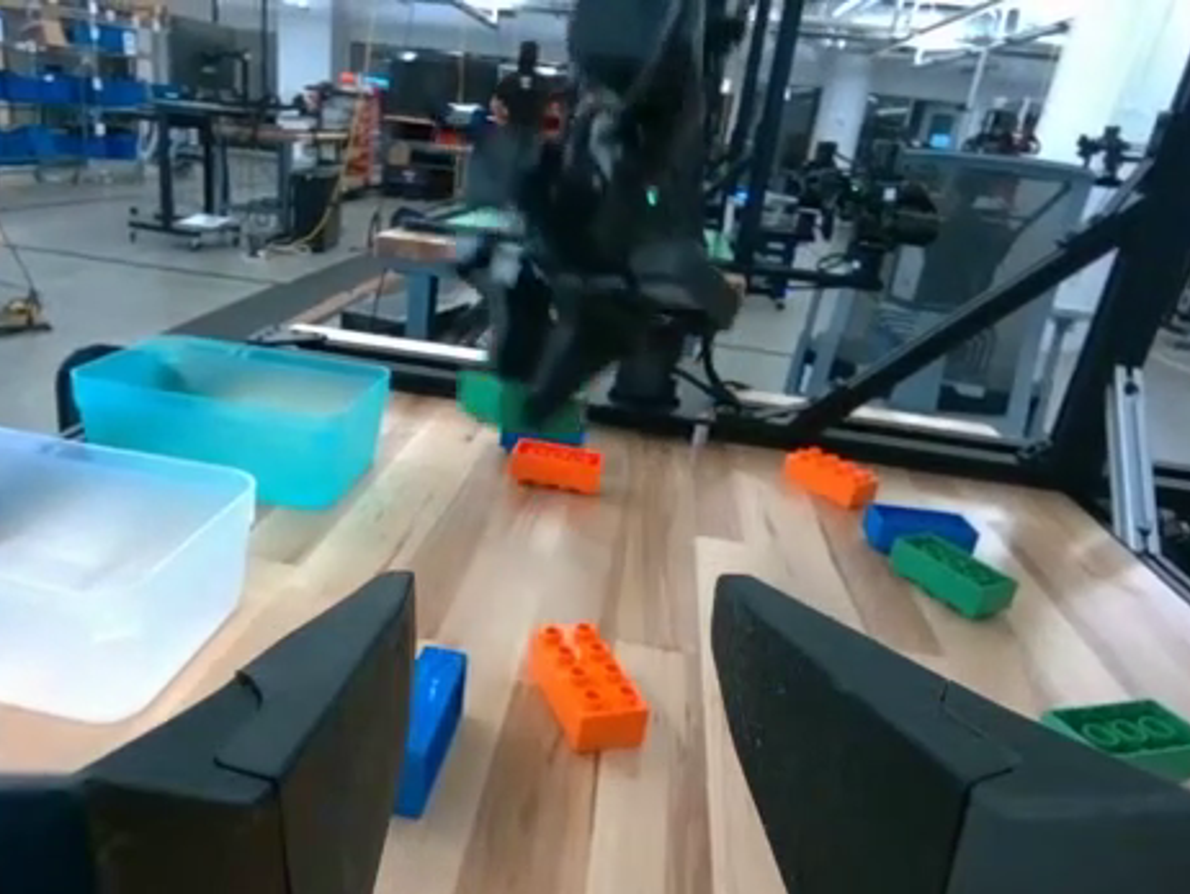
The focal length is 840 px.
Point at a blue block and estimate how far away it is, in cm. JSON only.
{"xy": [441, 665], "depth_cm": 34.5}
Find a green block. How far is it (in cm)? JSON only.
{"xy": [1134, 732], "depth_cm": 36.3}
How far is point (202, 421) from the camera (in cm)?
52.0
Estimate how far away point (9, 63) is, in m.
4.122
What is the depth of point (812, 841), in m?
0.082
